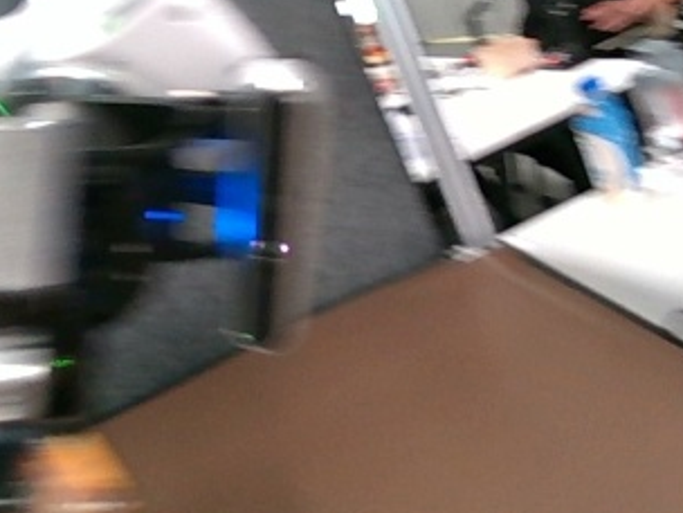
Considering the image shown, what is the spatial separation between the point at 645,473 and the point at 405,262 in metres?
0.731

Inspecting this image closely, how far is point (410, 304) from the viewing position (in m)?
1.282

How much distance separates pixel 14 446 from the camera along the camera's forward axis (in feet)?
0.976

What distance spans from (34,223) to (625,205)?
1125mm

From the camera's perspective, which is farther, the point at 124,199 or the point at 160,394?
the point at 160,394

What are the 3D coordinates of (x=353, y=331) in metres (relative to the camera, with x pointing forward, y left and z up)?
(1.274, -0.017, -0.109)

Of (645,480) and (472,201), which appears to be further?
(472,201)

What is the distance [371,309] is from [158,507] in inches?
17.98

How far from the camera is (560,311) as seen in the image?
106.6 centimetres

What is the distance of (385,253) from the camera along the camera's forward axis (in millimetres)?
1418

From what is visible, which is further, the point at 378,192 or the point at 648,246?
the point at 378,192

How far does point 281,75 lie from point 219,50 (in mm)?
56

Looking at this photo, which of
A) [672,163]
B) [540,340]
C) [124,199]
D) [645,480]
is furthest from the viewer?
[672,163]

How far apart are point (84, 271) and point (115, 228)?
20 millimetres

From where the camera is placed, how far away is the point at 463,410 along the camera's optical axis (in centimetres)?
94.2

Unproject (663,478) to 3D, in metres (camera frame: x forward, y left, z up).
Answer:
(0.721, -0.262, -0.179)

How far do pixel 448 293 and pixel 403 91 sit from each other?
323 mm

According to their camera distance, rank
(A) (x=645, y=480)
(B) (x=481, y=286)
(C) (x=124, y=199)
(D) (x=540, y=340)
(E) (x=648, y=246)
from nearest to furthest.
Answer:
(C) (x=124, y=199) → (A) (x=645, y=480) → (D) (x=540, y=340) → (E) (x=648, y=246) → (B) (x=481, y=286)

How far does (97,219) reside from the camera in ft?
1.023

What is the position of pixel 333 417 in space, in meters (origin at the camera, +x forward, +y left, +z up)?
(1.052, 0.010, -0.192)

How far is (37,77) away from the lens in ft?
1.067

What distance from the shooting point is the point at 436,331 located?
116.2 centimetres

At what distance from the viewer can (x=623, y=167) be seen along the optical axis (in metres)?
1.301
